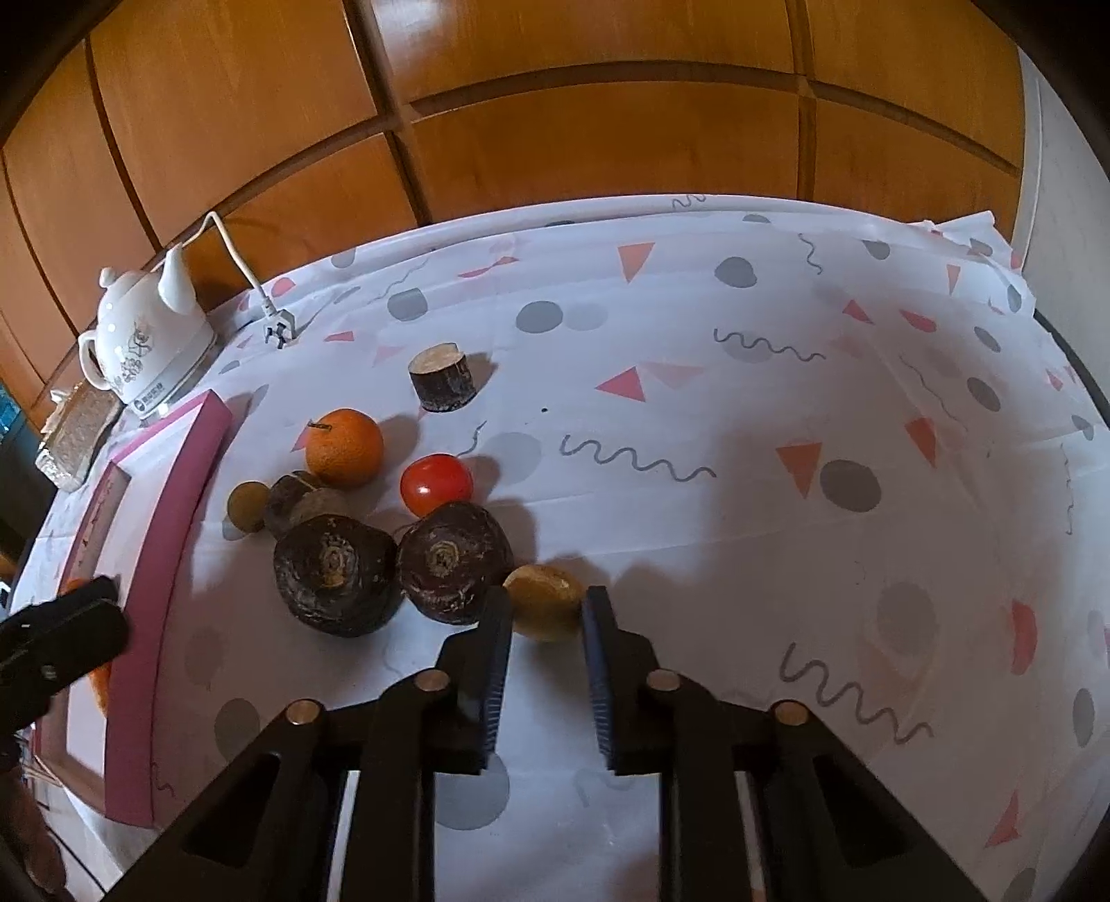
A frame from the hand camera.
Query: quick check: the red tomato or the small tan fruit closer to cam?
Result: The small tan fruit.
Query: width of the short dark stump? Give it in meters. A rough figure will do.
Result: 0.03 m.
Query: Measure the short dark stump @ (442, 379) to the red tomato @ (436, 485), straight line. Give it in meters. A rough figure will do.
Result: 0.07 m.
